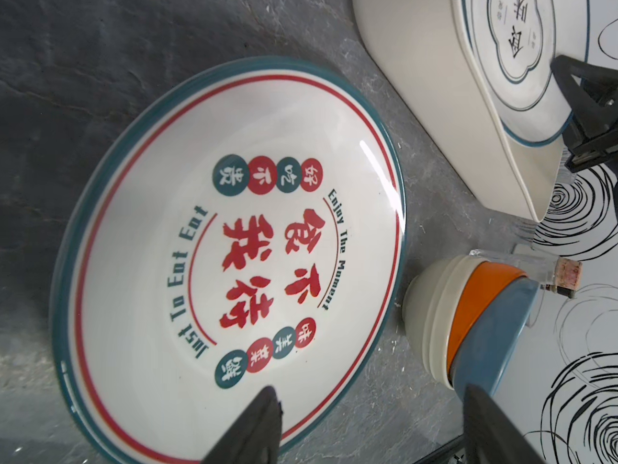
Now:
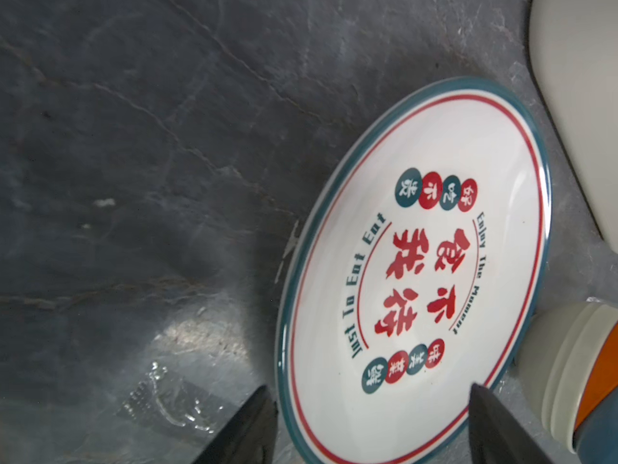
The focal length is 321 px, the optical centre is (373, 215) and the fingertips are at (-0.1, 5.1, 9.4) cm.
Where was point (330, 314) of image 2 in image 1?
[151, 320]
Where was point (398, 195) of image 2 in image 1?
[219, 185]
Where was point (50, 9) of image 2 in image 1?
out of view
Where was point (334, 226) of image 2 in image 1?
[117, 229]
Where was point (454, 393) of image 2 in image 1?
[333, 364]
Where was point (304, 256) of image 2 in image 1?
[69, 268]
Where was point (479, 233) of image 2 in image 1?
[334, 210]
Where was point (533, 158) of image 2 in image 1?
[372, 132]
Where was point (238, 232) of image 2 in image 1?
out of view
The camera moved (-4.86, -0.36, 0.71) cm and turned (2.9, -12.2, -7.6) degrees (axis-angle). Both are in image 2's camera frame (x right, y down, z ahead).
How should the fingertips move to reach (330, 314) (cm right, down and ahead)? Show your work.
In image 1: (151, 320)
Lens distortion: small
With the camera's turn undone = (151, 320) rotated by (-2.9, 12.2, 7.6) degrees = (227, 302)
Parallax in x = 227 - 330 = -103 px
Pixels from centre = 227 - 373 = -146 px
Depth = (focal length * move right - pixels from centre * move ahead) / parallax = (321 * (-4.86) - (-146) * 0.71) / (-103) = (-1560.06 - (-103.66)) / (-103) = -1456.4 / (-103) = 14.1 cm
Right of the camera ≈ -1.9 cm
Down from the camera ≈ 4.1 cm
Offset = (right, down, depth) - fingertips = (-1.9, 4.1, 14.1) - (-0.1, 5.1, 9.4) = (-1.8, -1.0, 4.7) cm
Between the fingers? no
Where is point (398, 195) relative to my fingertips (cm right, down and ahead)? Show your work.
In image 1: (219, 185)
Lens distortion: small
With the camera's turn undone = (219, 185) rotated by (-2.9, 12.2, 7.6) degrees = (300, 189)
Parallax in x = 300 - 398 = -98 px
Pixels from centre = 300 - 373 = -73 px
Depth = (focal length * move right - pixels from centre * move ahead) / parallax = (321 * (-4.86) - (-73) * 0.71) / (-98) = (-1560.06 - (-51.83)) / (-98) = -1508.23 / (-98) = 15.4 cm
Right of the camera = (x - centre x) * depth / focal length = (398 - 373) * 15.4 / 321 = 1.2 cm
Down from the camera = (y - centre y) * depth / focal length = (195 - 215) * 15.4 / 321 = -1.0 cm
Offset = (right, down, depth) - fingertips = (1.2, -1.0, 15.4) - (-0.1, 5.1, 9.4) = (1.3, -6.1, 6.0) cm
Between the fingers? no
